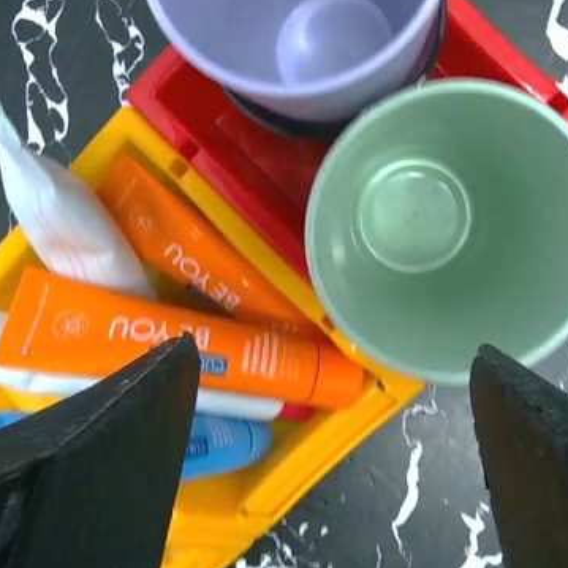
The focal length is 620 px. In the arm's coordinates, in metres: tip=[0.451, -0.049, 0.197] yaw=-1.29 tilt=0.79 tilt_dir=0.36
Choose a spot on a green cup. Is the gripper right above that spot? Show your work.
Green cup: at (461, 222)
Where the gripper would land: (342, 331)
Offset right in the picture ≈ 0.047 m
Offset up in the picture ≈ 0.031 m
Picture right, in the arm's axes = (cos(yaw), sin(yaw)) = (cos(-1.29), sin(-1.29)) = (0.277, -0.961)
Picture up, in the arm's axes = (-sin(yaw), cos(yaw)) = (0.961, 0.277)
Move = offset right × picture right + offset up × picture up = 0.047 × (0.277, -0.961) + 0.031 × (0.961, 0.277) = (0.043, -0.037) m
Target = tip + move = (0.451, -0.049) + (0.043, -0.037) = (0.494, -0.086) m
Length of the move = √(0.043² + (-0.037)²) = 0.057 m
Lined up (within 0.02 m)? 0.057 ≥ 0.02, so no
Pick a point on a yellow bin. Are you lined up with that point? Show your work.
Yellow bin: at (225, 511)
Where the gripper would land: (342, 331)
Offset right in the picture ≈ -0.062 m
Offset up in the picture ≈ -0.104 m
Picture right, in the arm's axes = (cos(yaw), sin(yaw)) = (cos(-1.29), sin(-1.29)) = (0.277, -0.961)
Picture up, in the arm's axes = (-sin(yaw), cos(yaw)) = (0.961, 0.277)
Move = offset right × picture right + offset up × picture up = -0.062 × (0.277, -0.961) + (-0.104) × (0.961, 0.277) = (-0.117, 0.031) m
Target = tip + move = (0.451, -0.049) + (-0.117, 0.031) = (0.334, -0.018) m
Length of the move = √((-0.117)² + 0.031²) = 0.121 m
Lined up (within 0.02 m)? 0.121 ≥ 0.02, so no
